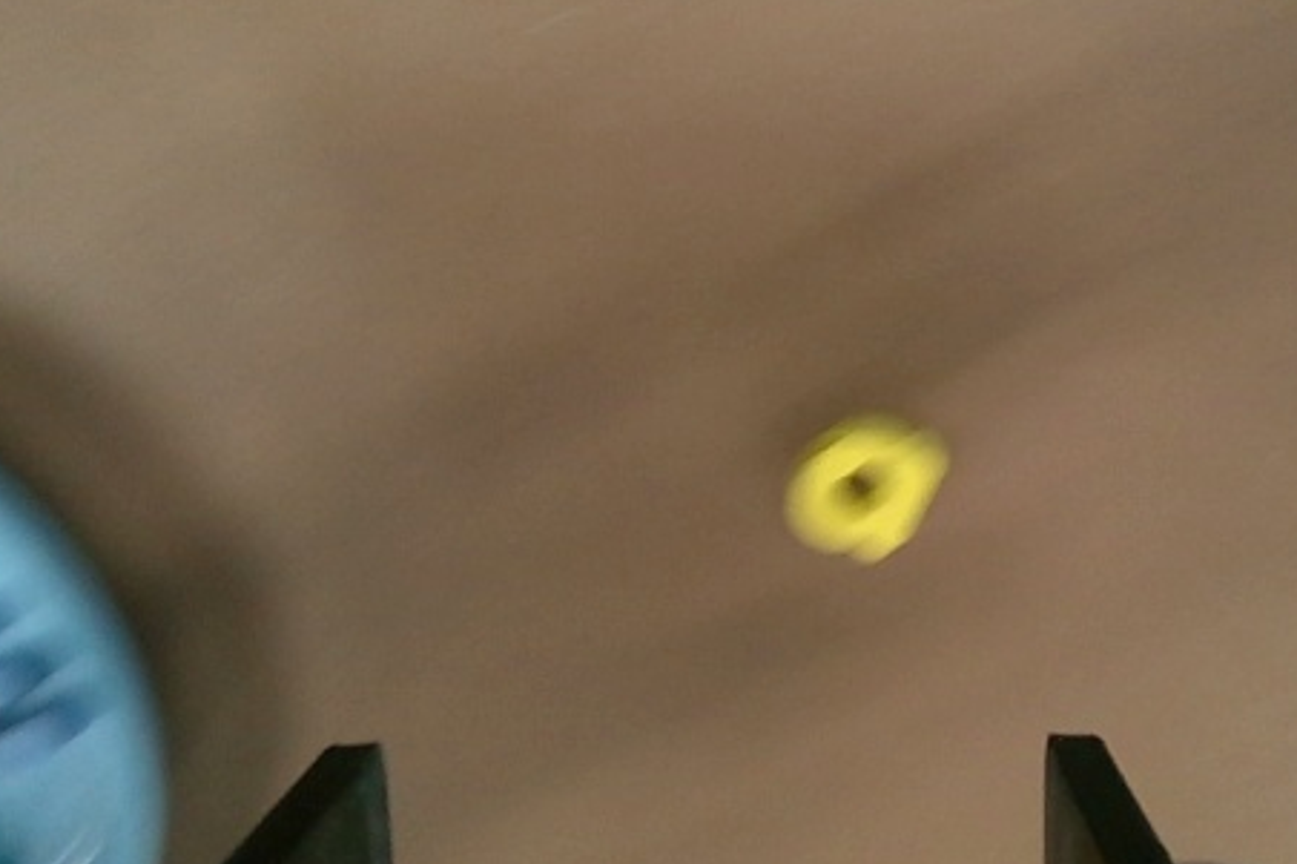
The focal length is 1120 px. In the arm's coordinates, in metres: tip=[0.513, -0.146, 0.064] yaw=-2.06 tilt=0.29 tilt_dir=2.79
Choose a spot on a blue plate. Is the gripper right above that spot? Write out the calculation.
Blue plate: at (15, 744)
Spot straight below the gripper: (727, 507)
Gap right in the picture ~ -0.155 m
Gap up in the picture ~ -0.045 m
Picture right, in the arm's axes = (cos(yaw), sin(yaw)) = (cos(-2.06), sin(-2.06)) = (-0.470, -0.883)
Picture up, in the arm's axes = (-sin(yaw), cos(yaw)) = (0.883, -0.470)
Move = gap right * picture right + gap up * picture up = -0.155 * (-0.470, -0.883) + (-0.045) * (0.883, -0.470) = (0.033, 0.158) m
Goal = tip + move = (0.513, -0.146) + (0.033, 0.158) = (0.546, 0.012) m
Distance to move = sqrt(0.033**2 + 0.158**2) = 0.161 m
Lined up (within 0.02 m)? 0.161 >= 0.02, so no
